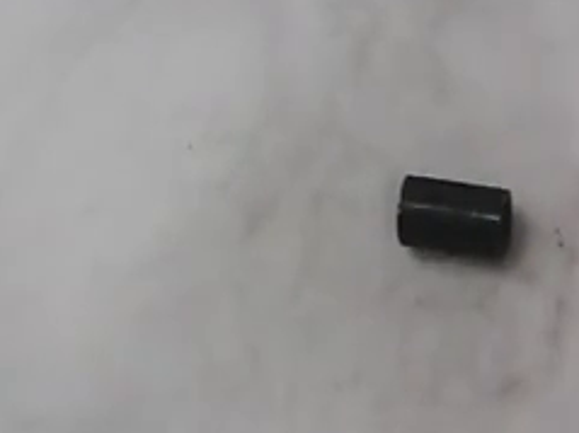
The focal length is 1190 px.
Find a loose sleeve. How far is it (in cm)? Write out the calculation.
Location: (456, 218)
Edges: (399, 210), (511, 227)
Size in pixels = √((511 − 399)² + (227 − 210)²) = 113 px
True size ≈ 3.0 cm
Depth = focal length × true size ÷ size in pixels = 1190 × 3.0 ÷ 113 = 31.6 cm
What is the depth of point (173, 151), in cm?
36.7
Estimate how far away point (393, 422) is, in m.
0.320
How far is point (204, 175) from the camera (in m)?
0.361
